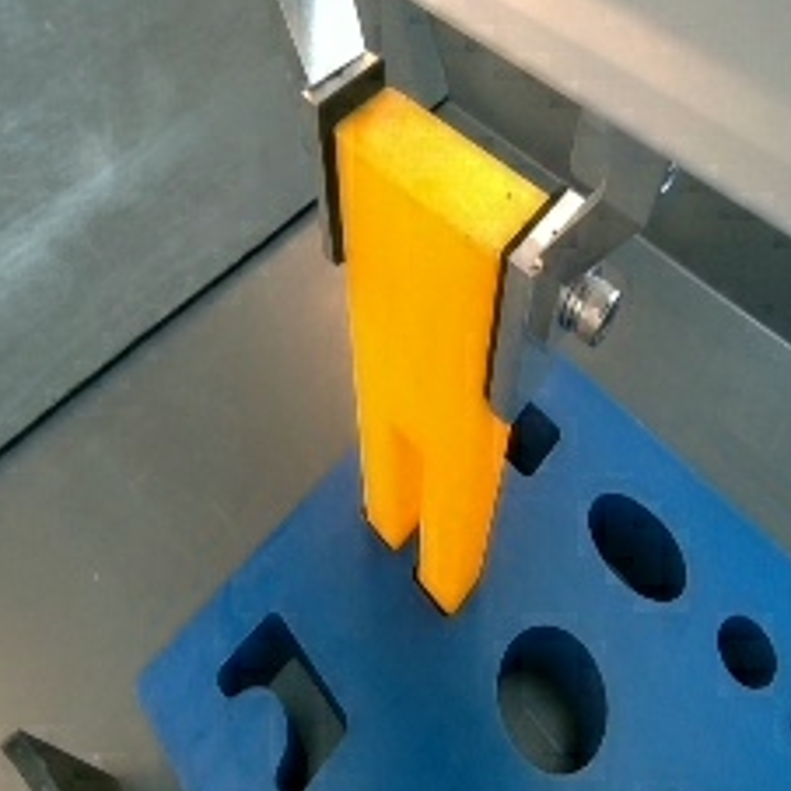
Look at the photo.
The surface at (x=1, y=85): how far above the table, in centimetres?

Approx. 9.5 cm

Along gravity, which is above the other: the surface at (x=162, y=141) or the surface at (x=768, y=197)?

The surface at (x=768, y=197)

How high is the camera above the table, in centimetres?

Approx. 27.0 cm

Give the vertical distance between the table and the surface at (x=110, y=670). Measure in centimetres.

Approx. 0.0 cm

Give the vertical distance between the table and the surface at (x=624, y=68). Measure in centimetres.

Approx. 23.1 cm

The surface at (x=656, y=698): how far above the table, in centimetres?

Approx. 5.0 cm

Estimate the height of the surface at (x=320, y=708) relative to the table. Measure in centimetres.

Approx. 0.0 cm

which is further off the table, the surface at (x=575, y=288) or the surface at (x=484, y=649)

The surface at (x=575, y=288)

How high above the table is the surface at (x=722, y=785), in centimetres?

Approx. 5.0 cm

